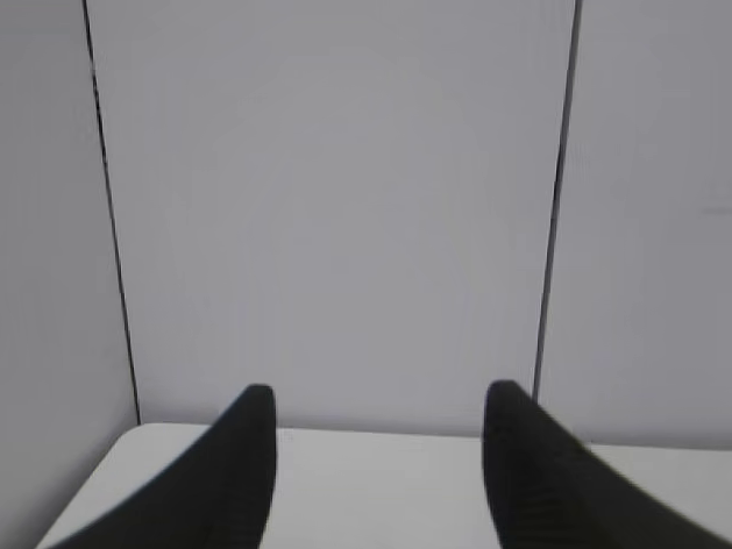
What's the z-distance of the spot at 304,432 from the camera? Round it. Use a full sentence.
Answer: Seen from the camera, the spot at 304,432 lies at a depth of 21 in.
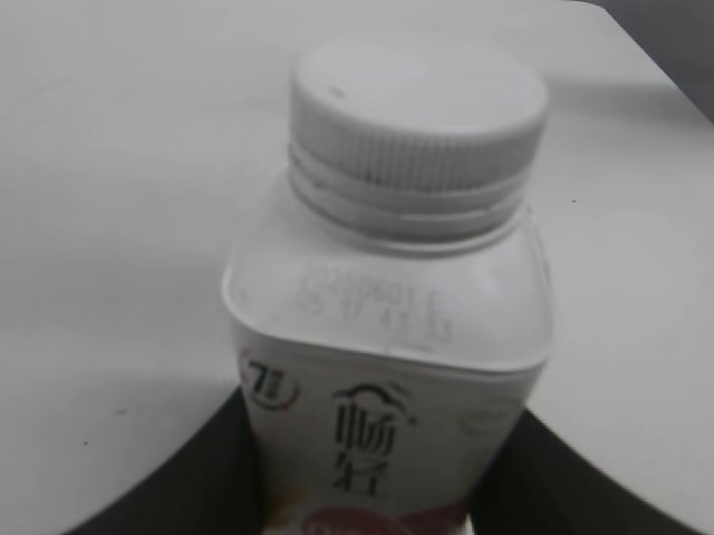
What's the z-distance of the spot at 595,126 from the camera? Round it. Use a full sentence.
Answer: Seen from the camera, the spot at 595,126 lies at a depth of 13 in.
